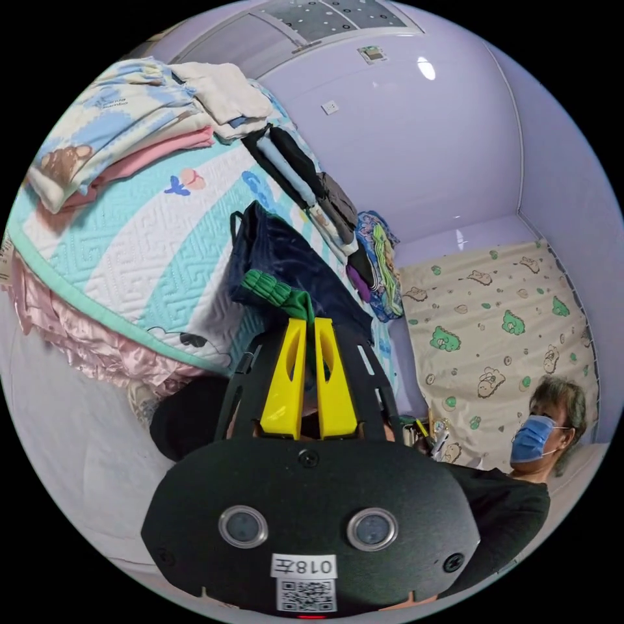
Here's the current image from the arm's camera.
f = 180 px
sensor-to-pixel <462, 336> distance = 133 cm
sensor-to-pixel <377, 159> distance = 133 cm
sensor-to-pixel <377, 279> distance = 132 cm
